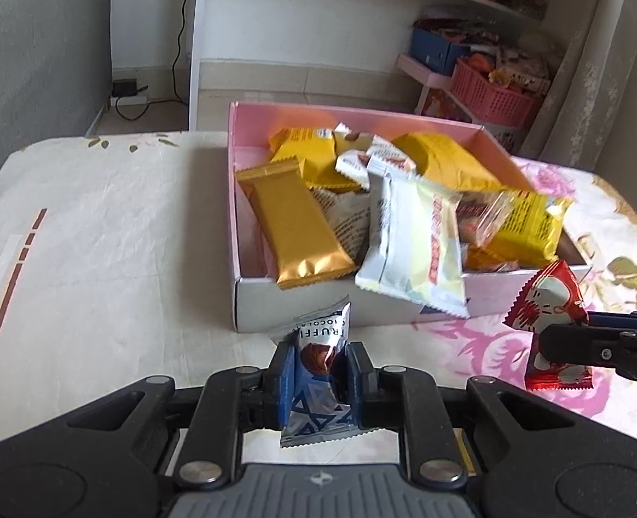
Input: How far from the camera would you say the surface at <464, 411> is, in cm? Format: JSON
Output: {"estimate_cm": 8.9}
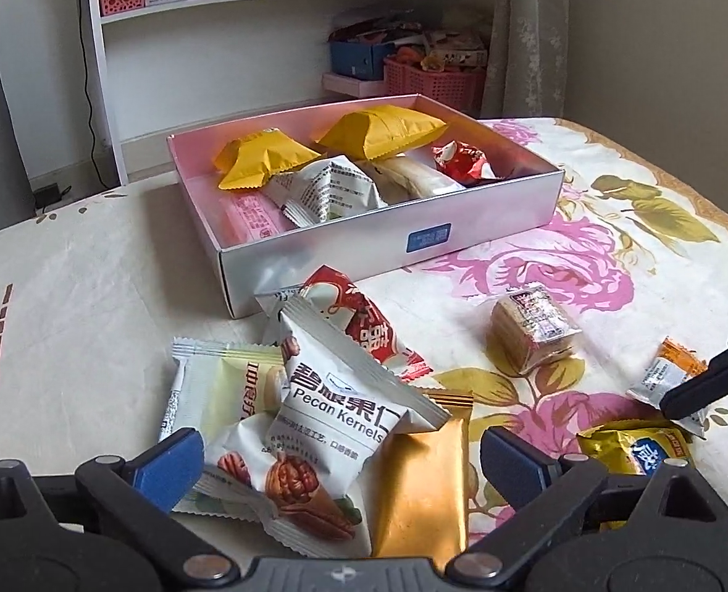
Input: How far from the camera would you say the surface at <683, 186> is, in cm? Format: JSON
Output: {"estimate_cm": 47.2}
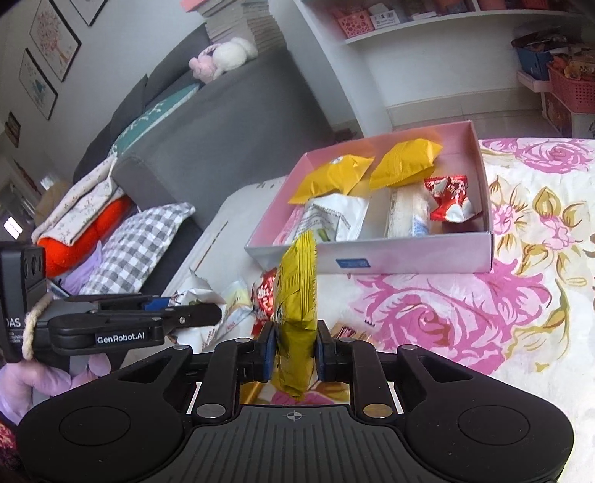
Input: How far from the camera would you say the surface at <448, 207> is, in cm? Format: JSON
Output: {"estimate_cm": 23.4}
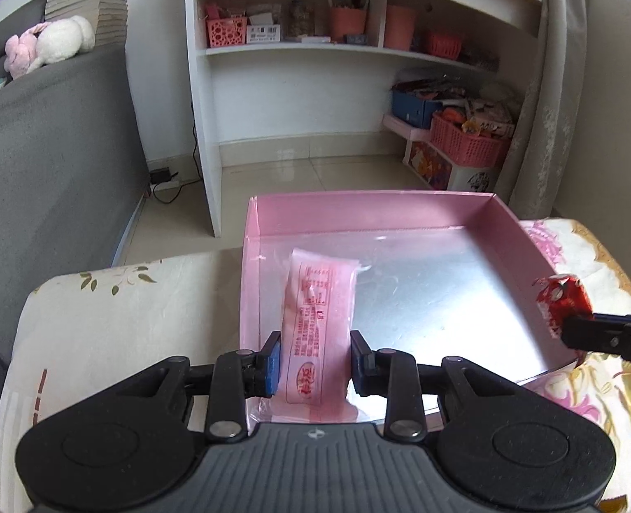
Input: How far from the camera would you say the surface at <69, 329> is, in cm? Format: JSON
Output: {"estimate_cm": 19.8}
